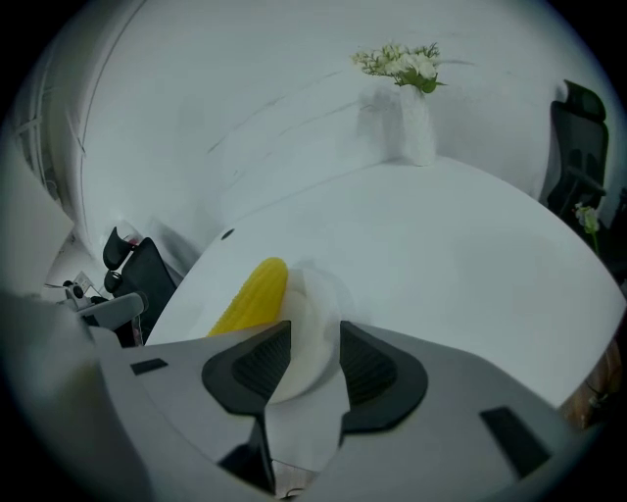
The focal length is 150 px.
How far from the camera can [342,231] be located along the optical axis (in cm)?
25.0

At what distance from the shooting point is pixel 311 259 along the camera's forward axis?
0.756 feet

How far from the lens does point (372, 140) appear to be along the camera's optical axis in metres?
0.407

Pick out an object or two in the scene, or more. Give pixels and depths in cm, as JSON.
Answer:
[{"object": "corn", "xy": [252, 295], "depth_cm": 14.5}]

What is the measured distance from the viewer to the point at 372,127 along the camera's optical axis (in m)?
0.380

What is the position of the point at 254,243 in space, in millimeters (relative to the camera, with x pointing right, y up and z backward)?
(-153, 16, -370)

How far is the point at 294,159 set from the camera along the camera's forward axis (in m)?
0.475

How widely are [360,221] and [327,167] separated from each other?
1.103ft

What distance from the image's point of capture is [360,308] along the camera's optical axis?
14.0 cm

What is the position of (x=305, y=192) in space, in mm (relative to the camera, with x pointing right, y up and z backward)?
(-29, 206, -512)

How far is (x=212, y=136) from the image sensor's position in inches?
16.52

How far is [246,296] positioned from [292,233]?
7.70 inches

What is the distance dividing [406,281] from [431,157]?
38.1 centimetres

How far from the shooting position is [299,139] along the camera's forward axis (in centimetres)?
43.1

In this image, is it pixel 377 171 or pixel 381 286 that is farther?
pixel 377 171

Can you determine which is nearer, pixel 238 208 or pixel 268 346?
pixel 268 346

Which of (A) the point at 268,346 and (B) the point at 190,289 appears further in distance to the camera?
(B) the point at 190,289

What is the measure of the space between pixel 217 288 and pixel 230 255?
126mm
